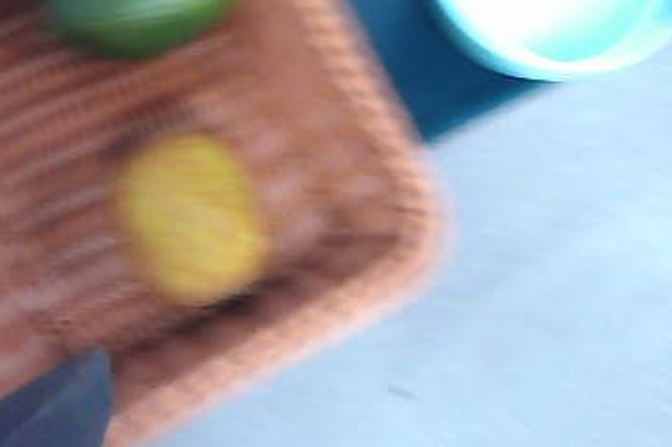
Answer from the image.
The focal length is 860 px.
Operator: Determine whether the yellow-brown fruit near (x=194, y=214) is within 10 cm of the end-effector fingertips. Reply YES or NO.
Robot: NO
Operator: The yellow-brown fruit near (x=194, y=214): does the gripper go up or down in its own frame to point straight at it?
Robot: down
